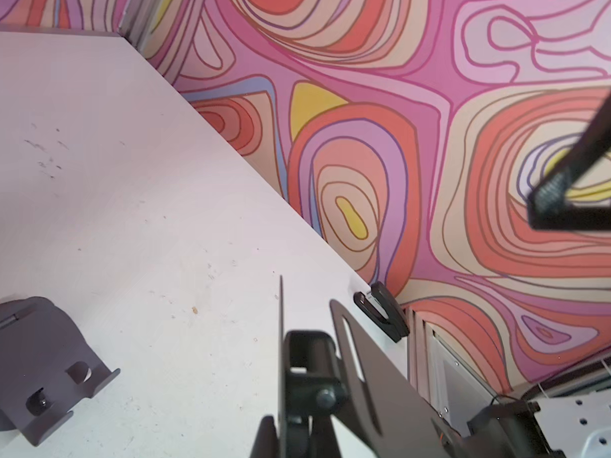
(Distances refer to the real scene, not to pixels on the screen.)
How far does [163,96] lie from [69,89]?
15.6 centimetres

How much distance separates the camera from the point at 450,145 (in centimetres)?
56.9

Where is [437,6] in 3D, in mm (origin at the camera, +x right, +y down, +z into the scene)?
(183, -292, 508)

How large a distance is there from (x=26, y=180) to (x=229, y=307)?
22.9 cm

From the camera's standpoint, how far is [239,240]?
0.458 metres

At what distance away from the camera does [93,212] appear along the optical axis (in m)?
0.325

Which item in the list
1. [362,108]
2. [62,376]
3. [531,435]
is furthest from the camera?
[362,108]

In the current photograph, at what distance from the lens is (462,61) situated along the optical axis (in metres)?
0.524

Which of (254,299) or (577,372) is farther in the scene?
(577,372)

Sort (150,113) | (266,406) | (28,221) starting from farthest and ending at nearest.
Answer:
(150,113) > (266,406) > (28,221)

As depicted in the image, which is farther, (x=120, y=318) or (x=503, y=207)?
(x=503, y=207)

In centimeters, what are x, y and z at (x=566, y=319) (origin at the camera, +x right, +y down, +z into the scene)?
(46.1, 15.4, 63.4)

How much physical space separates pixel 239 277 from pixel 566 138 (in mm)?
506

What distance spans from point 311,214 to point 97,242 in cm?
42.8

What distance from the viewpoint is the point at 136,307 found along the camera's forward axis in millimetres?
295

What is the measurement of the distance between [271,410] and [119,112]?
0.405 m

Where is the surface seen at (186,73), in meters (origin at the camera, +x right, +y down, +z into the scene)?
(-0.230, -0.276, 0.639)

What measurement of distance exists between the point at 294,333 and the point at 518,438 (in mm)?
388

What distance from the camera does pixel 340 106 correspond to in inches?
23.22

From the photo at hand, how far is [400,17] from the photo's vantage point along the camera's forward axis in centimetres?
52.3

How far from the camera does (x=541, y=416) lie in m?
0.367

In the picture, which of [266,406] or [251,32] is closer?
[266,406]

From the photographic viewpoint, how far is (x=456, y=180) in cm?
58.7
